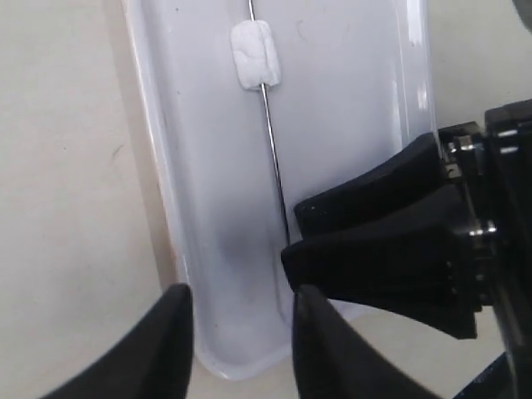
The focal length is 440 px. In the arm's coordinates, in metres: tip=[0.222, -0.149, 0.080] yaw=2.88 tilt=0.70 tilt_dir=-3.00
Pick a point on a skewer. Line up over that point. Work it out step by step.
Skewer: at (275, 153)
Spot straight below the gripper: (123, 258)
Gap right in the picture: about 0.080 m
Gap up in the picture: about 0.043 m
Picture right, in the arm's axes = (cos(yaw), sin(yaw)) = (cos(2.88), sin(2.88)) = (-0.966, 0.259)
Picture up, in the arm's axes = (-sin(yaw), cos(yaw)) = (-0.259, -0.966)
Move = gap right * picture right + gap up * picture up = 0.080 * (-0.966, 0.259) + 0.043 * (-0.259, -0.966) = (-0.088, -0.021) m
New position = tip + move = (0.222, -0.149) + (-0.088, -0.021) = (0.134, -0.170) m
Distance to move = sqrt((-0.088)^2 + (-0.021)^2) = 0.090 m
Lined up to begin with (within 0.02 m)? 0.090 >= 0.02, so no
